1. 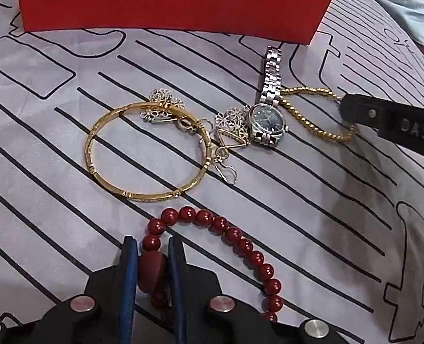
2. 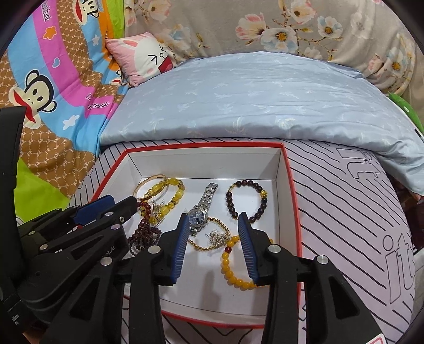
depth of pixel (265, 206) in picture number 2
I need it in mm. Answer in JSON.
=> {"result_mm": 193}
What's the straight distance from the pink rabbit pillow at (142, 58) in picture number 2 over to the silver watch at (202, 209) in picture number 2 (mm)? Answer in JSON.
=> {"result_mm": 862}
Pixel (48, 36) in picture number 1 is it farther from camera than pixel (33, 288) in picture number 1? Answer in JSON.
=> {"result": true}
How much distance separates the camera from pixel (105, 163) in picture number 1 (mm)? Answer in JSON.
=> {"result_mm": 142}
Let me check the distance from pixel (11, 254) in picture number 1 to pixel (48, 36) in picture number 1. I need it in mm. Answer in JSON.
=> {"result_mm": 146}
